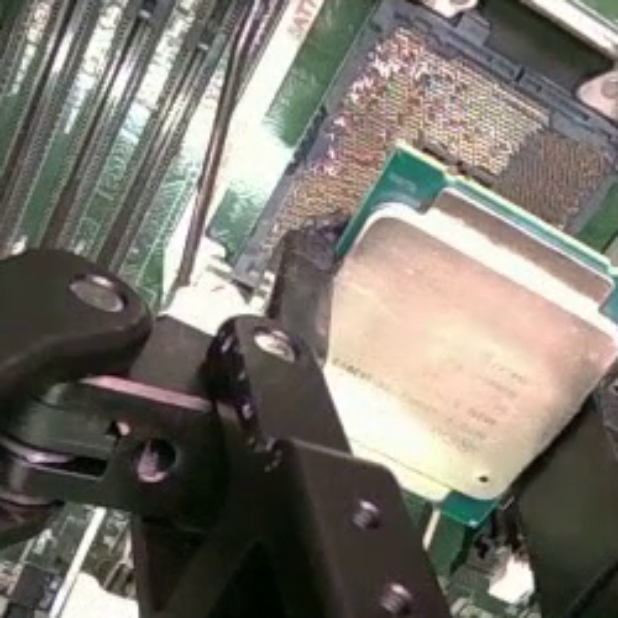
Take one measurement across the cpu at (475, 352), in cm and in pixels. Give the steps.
Actual size ≈ 4.3 cm
Endpoints: (336, 268), (573, 412)
Apparent size = √((573 - 336)² + (412 - 268)²) = 277 px
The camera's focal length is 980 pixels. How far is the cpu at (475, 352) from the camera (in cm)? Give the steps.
Distance = focal length × actual size / apparent size = 980 × 4.3 / 277 = 15.2 cm
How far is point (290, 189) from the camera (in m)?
0.174
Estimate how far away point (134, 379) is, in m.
0.109
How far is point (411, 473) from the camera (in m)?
0.162
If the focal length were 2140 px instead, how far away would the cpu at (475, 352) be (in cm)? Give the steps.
Distance = focal length × actual size / apparent size = 2140 × 4.3 / 277 = 33.2 cm
